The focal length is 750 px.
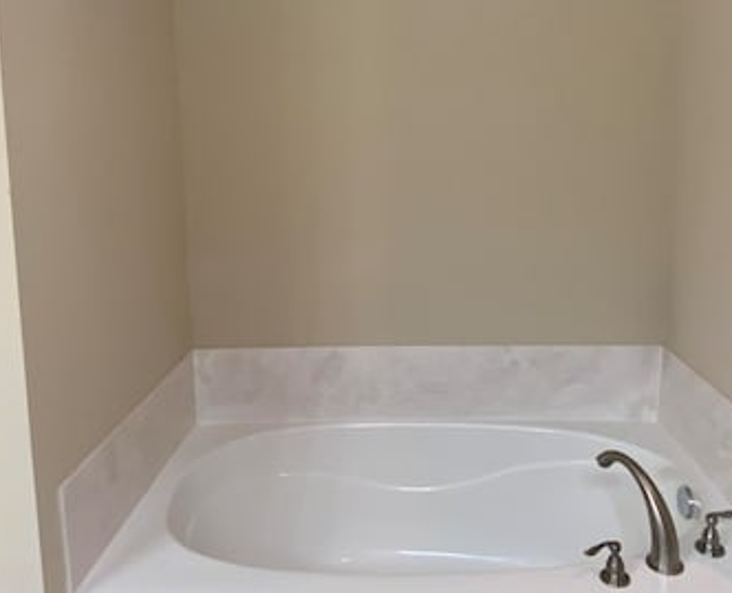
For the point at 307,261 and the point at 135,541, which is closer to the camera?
the point at 135,541

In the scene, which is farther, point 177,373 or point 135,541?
point 177,373

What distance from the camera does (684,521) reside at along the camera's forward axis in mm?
1710

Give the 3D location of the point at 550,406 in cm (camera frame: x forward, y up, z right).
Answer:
(220, -32, 55)

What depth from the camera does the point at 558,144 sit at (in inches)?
79.8

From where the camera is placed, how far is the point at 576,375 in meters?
2.17

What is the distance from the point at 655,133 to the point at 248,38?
1165mm

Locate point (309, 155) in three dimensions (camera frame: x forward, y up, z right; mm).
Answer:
(2131, 402, -151)

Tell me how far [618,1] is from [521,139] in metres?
0.46

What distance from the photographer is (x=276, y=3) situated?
206cm

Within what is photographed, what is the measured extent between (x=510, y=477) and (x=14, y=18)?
1627 millimetres

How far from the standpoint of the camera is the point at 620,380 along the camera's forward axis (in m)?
2.16

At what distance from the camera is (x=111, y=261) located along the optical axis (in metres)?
1.71

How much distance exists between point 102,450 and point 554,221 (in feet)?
4.14

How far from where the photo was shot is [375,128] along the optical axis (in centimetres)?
208

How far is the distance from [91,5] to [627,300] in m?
1.54

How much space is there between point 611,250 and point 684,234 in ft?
0.70

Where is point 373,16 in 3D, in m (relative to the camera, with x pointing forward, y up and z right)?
(2.03, 0.77, 0.02)

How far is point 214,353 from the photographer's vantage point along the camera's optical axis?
230cm

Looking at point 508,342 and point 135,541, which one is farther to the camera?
point 508,342

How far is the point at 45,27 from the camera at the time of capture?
1410mm
